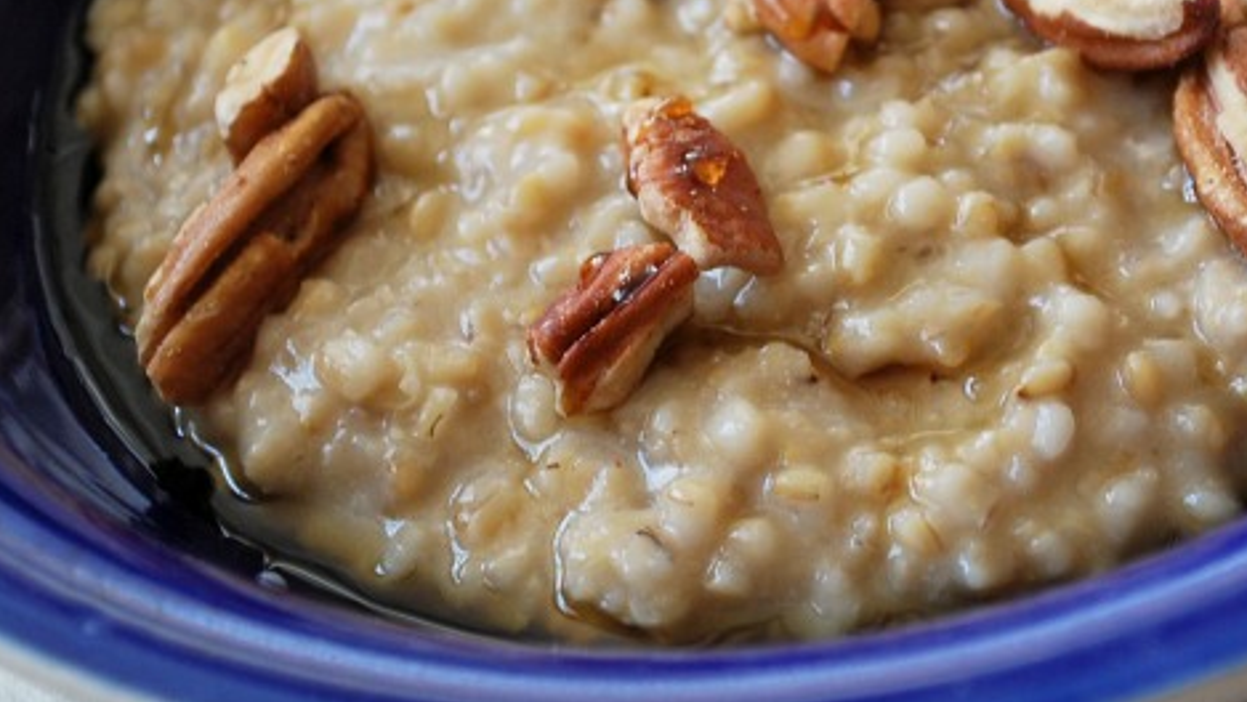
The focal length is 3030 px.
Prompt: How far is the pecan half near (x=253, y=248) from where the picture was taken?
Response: Roughly 25.1 cm from the viewpoint.

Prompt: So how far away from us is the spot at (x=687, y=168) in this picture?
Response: 24.4 cm from the camera.

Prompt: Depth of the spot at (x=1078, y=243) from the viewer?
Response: That's 24.5 cm.

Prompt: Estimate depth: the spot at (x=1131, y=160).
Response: Roughly 25.2 cm.

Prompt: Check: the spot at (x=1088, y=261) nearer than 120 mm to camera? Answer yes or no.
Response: No

